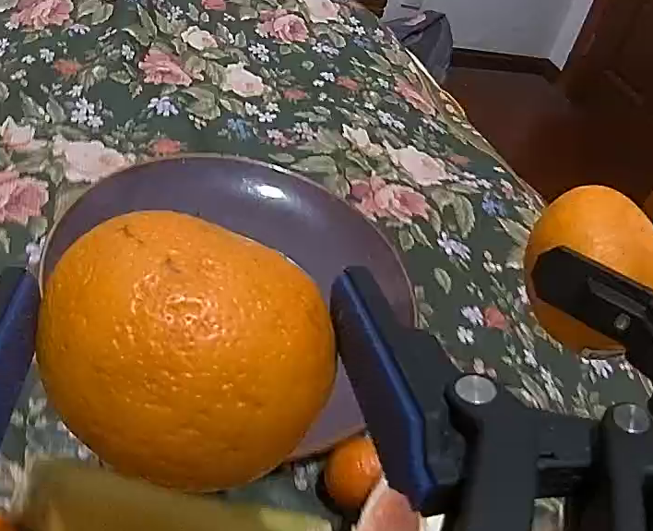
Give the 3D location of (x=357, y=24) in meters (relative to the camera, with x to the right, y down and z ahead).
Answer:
(0.044, -0.278, 0.628)

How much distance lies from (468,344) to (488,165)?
222 millimetres

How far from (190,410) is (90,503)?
0.388ft

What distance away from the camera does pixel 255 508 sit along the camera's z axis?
0.668 feet

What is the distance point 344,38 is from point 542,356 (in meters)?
0.410

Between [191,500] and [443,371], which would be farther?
[191,500]

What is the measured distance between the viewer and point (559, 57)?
7.341ft

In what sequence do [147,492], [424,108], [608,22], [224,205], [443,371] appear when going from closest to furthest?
[443,371] → [147,492] → [224,205] → [424,108] → [608,22]

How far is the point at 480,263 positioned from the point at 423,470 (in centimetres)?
33.7

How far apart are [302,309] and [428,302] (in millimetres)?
242

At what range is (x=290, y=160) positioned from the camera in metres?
0.408

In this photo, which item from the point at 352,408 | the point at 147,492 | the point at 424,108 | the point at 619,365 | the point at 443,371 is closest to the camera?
the point at 443,371

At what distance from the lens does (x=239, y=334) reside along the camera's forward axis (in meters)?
0.099

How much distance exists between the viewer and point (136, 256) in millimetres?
104

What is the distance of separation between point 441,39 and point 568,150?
2.408ft

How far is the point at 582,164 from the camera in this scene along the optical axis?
6.402 feet

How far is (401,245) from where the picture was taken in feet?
1.198

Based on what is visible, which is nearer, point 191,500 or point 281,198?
point 191,500

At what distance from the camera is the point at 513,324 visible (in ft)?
1.199

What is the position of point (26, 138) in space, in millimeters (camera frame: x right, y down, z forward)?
(-203, -82, 340)

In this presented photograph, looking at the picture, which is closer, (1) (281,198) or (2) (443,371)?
(2) (443,371)

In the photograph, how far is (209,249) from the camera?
4.28 inches

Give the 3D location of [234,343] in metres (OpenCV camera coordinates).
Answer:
(-0.015, 0.014, 0.098)
